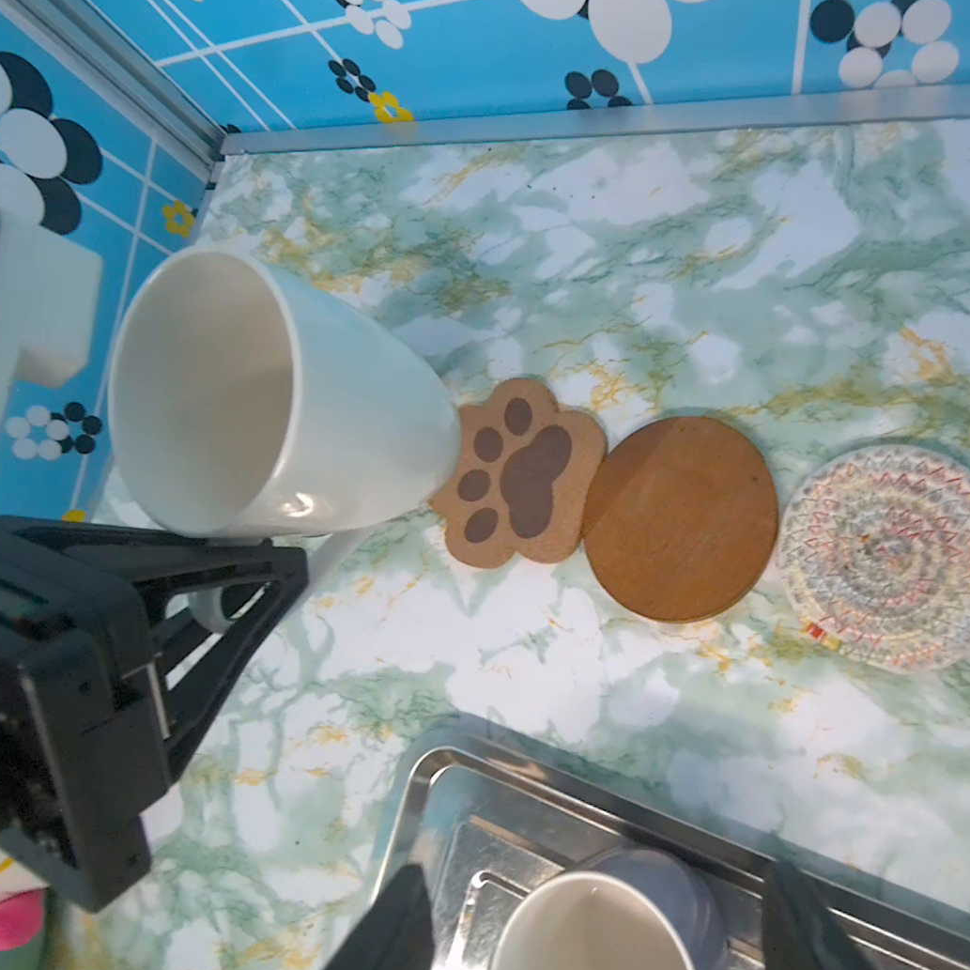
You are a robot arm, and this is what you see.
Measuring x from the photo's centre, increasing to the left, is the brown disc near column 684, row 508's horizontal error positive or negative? negative
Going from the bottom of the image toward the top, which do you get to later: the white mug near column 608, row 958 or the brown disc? the brown disc
